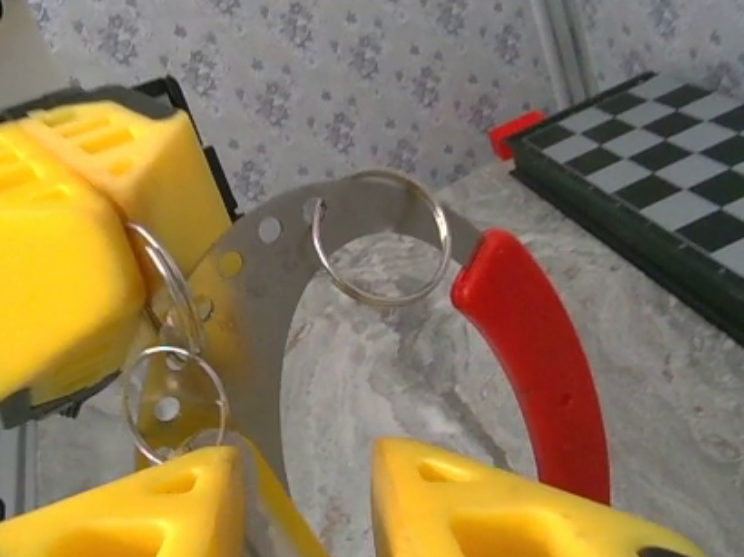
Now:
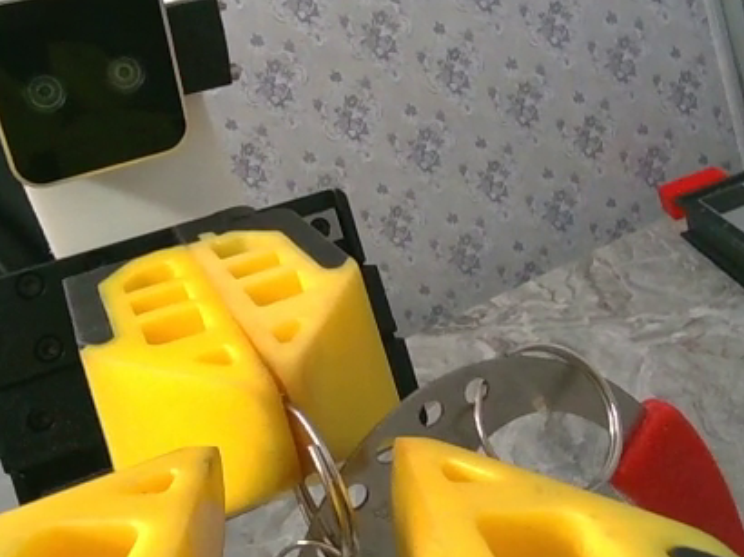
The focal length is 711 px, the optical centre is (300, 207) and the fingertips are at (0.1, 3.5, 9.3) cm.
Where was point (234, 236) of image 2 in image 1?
[64, 110]
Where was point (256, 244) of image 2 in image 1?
[86, 112]
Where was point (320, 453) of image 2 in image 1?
[162, 257]
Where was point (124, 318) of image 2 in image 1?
out of view
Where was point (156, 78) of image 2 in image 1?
out of view
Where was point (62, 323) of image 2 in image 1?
out of view
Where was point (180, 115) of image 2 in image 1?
out of view
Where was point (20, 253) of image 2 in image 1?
out of view
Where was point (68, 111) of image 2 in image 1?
out of view
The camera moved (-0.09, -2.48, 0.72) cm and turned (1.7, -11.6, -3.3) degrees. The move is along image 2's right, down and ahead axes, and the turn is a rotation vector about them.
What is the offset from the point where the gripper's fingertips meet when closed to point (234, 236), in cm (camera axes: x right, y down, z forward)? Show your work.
In image 1: (64, 110)
Lens distortion: small
Corrected for the turn = (64, 110) rotated by (-1.7, 11.6, 3.3) degrees = (221, 126)
Parallax in y = 126 - 236 = -110 px
Pixels from centre = 126 - 207 = -81 px
Depth = (focal length * move down - pixels from centre * move ahead) / parallax = (711 * (-2.48) - (-81) * 0.72) / (-110) = (-1763.28 - (-58.32)) / (-110) = -1704.96 / (-110) = 15.5 cm
Right of the camera = (x - centre x) * depth / focal length = (234 - 300) * 15.5 / 711 = -1.4 cm
Down from the camera = (y - centre y) * depth / focal length = (236 - 207) * 15.5 / 711 = 0.6 cm
From the fingertips = (right, down, depth) - fingertips = (-1.4, 0.6, 15.5) - (0.1, 3.5, 9.3) = (-1.5, -2.9, 6.2) cm
Between the fingers? no
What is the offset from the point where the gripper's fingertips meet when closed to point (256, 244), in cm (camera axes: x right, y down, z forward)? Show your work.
In image 1: (86, 112)
Lens distortion: small
Corrected for the turn = (86, 112) rotated by (-1.7, 11.6, 3.3) degrees = (241, 129)
Parallax in y = 129 - 244 = -115 px
Pixels from centre = 129 - 207 = -78 px
Depth = (focal length * move down - pixels from centre * move ahead) / parallax = (711 * (-2.48) - (-78) * 0.72) / (-115) = (-1763.28 - (-56.16)) / (-115) = -1707.12 / (-115) = 14.8 cm
Right of the camera = (x - centre x) * depth / focal length = (256 - 300) * 14.8 / 711 = -0.9 cm
Down from the camera = (y - centre y) * depth / focal length = (244 - 207) * 14.8 / 711 = 0.8 cm
From the fingertips = (right, down, depth) - fingertips = (-0.9, 0.8, 14.8) - (0.1, 3.5, 9.3) = (-1.0, -2.7, 5.5) cm
Between the fingers? no
